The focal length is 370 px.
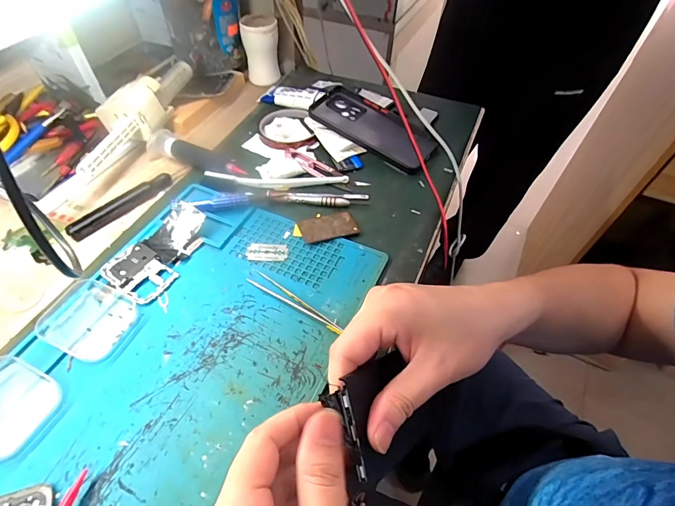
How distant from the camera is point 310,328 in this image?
320mm

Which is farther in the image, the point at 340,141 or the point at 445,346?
the point at 340,141

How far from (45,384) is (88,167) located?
0.23m

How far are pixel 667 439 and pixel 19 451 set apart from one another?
1417 millimetres

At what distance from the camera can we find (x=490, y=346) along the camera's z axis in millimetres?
222

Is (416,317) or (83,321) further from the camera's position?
(83,321)

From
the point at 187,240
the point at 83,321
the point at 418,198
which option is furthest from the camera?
the point at 418,198

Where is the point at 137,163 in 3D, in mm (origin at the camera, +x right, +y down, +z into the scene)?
(-257, -113, 471)

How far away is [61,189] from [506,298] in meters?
0.48

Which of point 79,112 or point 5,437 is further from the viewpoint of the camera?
point 79,112

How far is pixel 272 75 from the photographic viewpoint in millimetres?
596

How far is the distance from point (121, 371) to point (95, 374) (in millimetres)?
20

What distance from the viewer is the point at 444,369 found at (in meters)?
0.21

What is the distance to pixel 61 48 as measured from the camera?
0.47 metres

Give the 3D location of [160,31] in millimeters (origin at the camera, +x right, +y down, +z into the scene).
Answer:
(-301, -374, 640)

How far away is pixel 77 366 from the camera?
0.952 feet

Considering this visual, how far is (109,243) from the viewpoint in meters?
0.39

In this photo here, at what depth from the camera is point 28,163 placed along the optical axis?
0.46 m

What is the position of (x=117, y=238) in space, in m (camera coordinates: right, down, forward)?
(-0.234, -0.015, 0.384)

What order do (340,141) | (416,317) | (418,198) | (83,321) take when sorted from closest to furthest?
(416,317)
(83,321)
(418,198)
(340,141)

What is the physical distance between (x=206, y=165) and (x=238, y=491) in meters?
0.39

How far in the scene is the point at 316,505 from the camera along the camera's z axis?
0.15 m

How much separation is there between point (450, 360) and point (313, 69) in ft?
1.83
